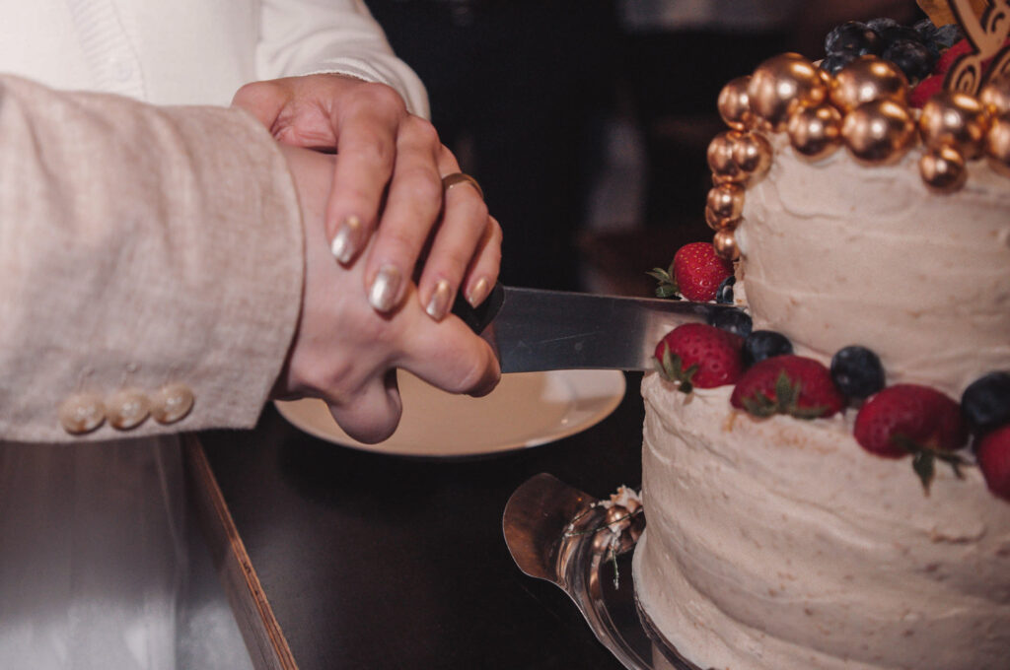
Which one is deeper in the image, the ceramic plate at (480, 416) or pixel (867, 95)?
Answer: The ceramic plate at (480, 416) is deeper.
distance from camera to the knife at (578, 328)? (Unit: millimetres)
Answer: 608 mm, roughly.
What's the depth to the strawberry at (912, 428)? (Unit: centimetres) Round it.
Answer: Roughly 50 cm from the viewpoint.
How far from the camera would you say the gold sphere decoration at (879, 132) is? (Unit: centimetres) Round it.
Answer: 49 cm, roughly.
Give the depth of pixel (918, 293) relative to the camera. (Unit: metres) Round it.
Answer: That's 0.51 m.
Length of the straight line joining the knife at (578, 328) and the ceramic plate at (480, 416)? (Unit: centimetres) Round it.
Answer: They're about 26 cm apart.
